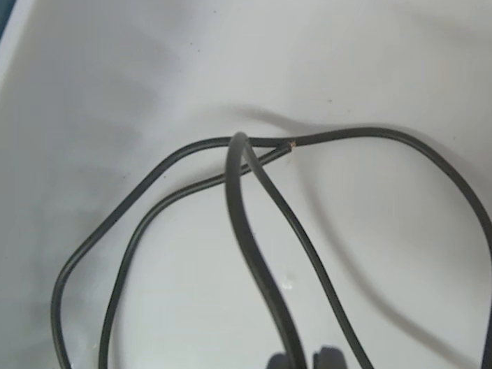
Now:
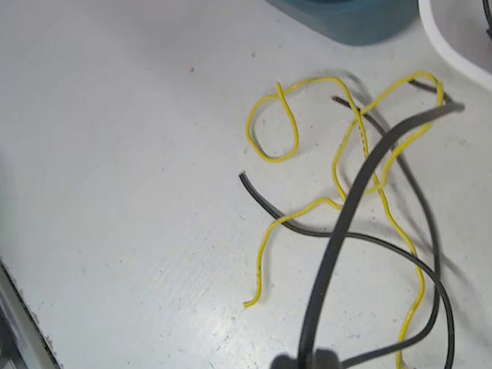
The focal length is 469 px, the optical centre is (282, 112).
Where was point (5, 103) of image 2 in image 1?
out of view
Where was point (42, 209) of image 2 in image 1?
out of view
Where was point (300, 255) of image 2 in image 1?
out of view
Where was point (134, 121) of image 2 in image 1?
out of view
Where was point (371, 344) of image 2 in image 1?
out of view
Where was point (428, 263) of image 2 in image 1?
out of view
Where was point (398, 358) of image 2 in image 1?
out of view
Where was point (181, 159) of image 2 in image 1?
out of view
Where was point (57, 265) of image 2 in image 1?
out of view
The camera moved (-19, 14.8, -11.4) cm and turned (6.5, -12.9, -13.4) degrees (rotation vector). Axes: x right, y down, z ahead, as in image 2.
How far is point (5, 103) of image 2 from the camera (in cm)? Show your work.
Same point in image 1: out of view, so can't triangulate
Depth by eye ≈ 43.0 cm
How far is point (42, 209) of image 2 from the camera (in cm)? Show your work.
Same point in image 1: out of view, so can't triangulate
Depth by eye ≈ 37.2 cm
